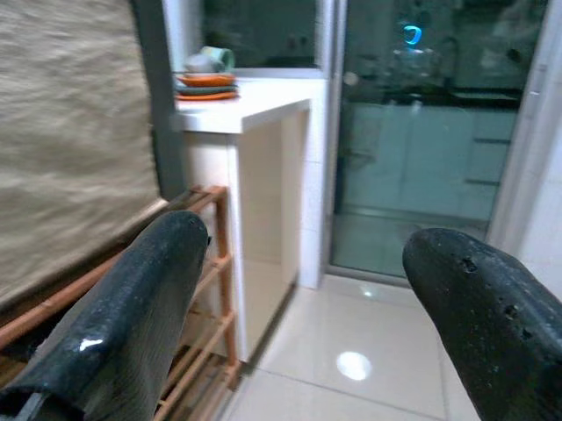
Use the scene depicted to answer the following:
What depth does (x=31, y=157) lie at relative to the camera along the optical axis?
1.296ft

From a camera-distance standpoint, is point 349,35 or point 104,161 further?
point 349,35

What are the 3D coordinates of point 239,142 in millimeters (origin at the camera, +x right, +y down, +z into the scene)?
(-87, -133, 761)

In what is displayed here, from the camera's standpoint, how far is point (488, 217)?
1116mm

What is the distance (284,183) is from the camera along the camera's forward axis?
3.294ft

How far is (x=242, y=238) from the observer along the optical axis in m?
0.834

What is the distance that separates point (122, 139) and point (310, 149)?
68.9 centimetres

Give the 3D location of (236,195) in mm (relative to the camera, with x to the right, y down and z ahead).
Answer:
(-97, -21, 791)

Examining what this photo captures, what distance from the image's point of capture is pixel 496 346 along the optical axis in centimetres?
6.7

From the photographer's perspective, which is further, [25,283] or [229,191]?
[229,191]

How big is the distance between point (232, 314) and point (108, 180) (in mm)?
506

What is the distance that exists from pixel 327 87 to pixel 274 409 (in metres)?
0.904

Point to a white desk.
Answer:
(238, 110)

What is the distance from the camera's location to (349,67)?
1111 mm

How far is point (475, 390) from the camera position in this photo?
0.075 meters

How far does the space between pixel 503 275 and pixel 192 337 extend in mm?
802

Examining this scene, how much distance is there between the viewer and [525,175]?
969 millimetres
